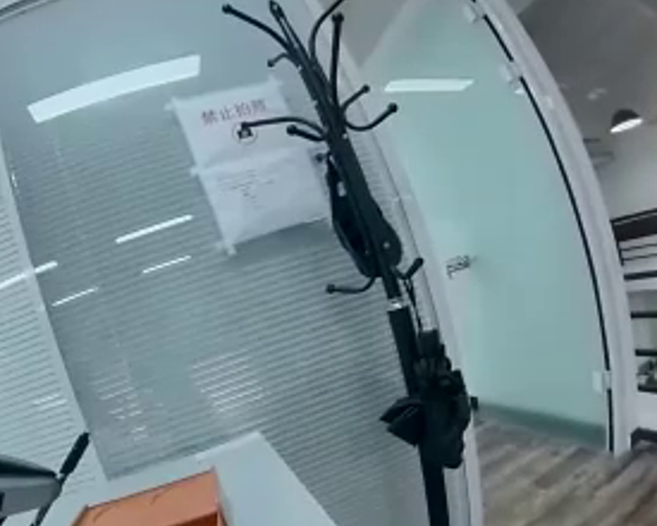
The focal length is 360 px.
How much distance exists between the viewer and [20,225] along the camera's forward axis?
2.492ft

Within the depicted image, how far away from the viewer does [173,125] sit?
992mm

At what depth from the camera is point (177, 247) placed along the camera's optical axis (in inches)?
36.37

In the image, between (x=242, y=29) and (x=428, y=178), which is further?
(x=428, y=178)

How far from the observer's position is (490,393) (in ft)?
7.52

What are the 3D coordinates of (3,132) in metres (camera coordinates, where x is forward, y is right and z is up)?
(0.809, -0.904, 0.468)

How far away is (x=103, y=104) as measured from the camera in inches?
36.85

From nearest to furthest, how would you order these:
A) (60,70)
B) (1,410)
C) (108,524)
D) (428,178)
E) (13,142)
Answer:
1. (108,524)
2. (1,410)
3. (13,142)
4. (60,70)
5. (428,178)

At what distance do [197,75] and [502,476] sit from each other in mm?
2099

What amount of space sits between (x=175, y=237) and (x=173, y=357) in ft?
1.07

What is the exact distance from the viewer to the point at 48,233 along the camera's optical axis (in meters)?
0.80

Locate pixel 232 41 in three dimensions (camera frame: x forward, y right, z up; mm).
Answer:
(1126, -255, 727)

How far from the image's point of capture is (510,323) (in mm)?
2005

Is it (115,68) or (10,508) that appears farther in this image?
(115,68)

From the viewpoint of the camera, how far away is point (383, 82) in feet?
5.96

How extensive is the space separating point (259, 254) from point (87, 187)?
0.52 metres

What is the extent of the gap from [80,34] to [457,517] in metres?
2.05

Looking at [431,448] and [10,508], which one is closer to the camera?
[10,508]

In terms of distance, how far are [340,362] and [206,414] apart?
16.02 inches

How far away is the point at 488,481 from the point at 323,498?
1.12m

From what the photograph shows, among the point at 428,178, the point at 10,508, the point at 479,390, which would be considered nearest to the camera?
the point at 10,508

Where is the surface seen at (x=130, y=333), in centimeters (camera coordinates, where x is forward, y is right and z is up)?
(82.9, -50.7, -16.8)

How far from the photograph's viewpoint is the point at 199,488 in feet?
1.44
